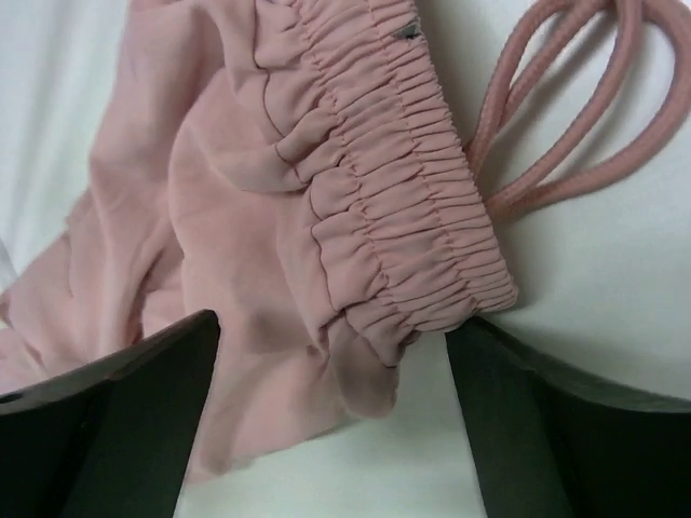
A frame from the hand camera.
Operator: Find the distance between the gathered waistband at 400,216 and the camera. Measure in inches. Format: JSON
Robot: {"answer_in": 4.4}
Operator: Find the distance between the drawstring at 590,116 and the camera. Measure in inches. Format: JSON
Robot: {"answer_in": 4.0}
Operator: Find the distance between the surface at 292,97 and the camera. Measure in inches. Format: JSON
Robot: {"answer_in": 4.6}
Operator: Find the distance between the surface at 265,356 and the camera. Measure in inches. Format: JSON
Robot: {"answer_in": 6.3}
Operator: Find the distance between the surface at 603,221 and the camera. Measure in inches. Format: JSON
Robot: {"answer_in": 4.4}
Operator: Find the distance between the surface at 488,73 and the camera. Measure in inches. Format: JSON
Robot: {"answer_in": 4.8}
